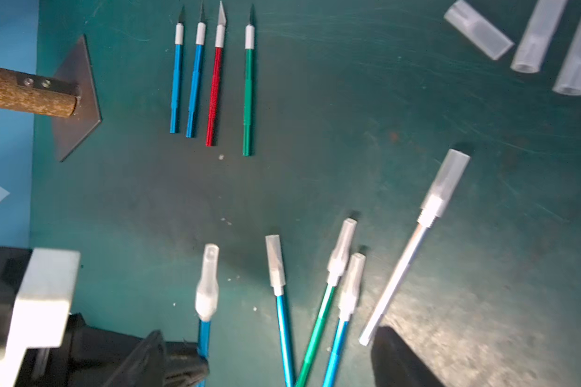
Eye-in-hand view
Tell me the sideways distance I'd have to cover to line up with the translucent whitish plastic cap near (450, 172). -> Right: 11.7 cm
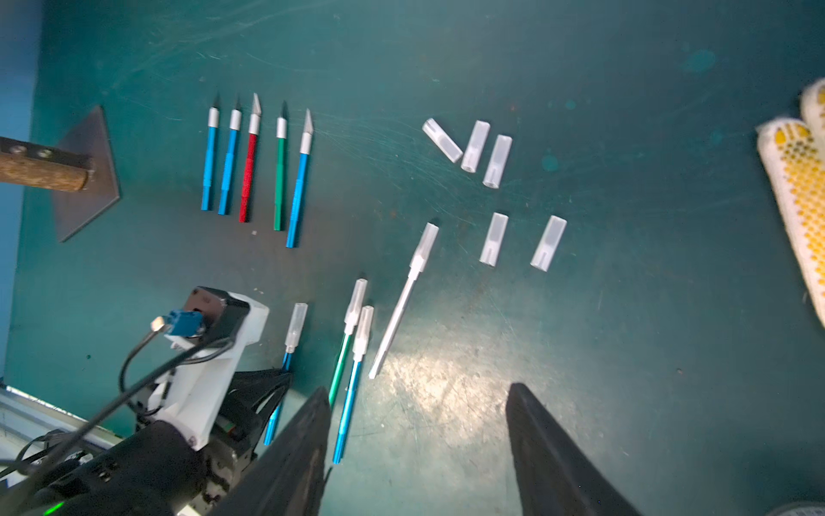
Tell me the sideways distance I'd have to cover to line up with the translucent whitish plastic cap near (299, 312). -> Left: 11.7 cm
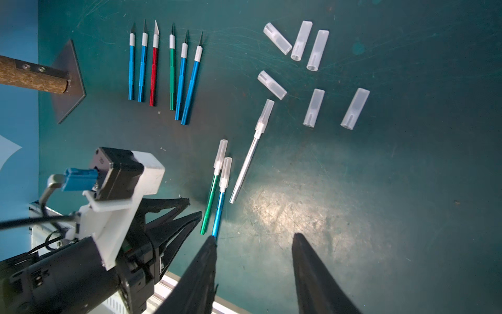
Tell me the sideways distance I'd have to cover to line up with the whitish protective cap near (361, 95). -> Right: 11.6 cm
